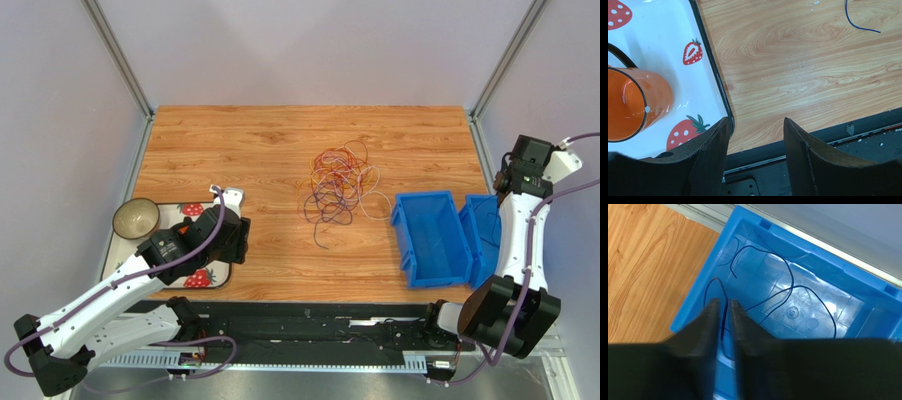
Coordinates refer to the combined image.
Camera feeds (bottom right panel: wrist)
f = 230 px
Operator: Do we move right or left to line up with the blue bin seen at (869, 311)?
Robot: right
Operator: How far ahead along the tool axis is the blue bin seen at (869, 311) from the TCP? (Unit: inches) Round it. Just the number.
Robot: 3
